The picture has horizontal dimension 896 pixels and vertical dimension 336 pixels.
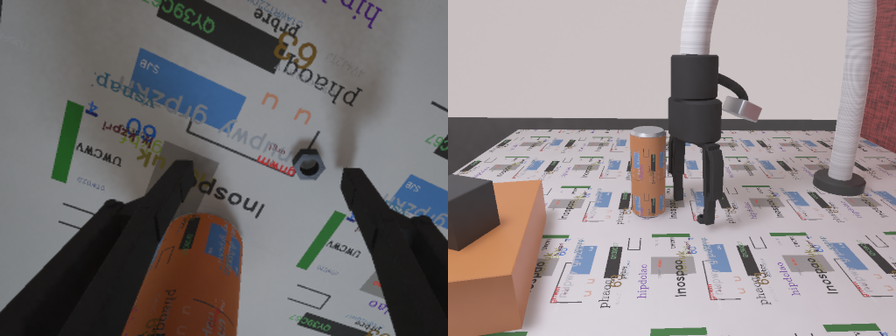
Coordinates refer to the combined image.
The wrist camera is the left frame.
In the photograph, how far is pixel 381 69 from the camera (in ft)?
0.42

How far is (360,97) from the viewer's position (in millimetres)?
138

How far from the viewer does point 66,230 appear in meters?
0.20

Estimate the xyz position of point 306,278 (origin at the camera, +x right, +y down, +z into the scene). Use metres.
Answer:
(0.062, 0.080, 0.203)

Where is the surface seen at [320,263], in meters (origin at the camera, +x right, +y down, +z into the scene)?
(0.070, 0.067, 0.195)

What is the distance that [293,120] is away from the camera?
0.15 m

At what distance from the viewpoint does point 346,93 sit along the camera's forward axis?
0.14 meters

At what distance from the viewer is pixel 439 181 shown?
15.5cm

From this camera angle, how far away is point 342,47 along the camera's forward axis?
0.418 ft

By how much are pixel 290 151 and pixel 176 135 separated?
66 millimetres

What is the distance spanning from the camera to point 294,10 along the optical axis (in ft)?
0.40

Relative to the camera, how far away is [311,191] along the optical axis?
16.8 centimetres

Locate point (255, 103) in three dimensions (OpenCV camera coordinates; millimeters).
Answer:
(18, -35, 147)
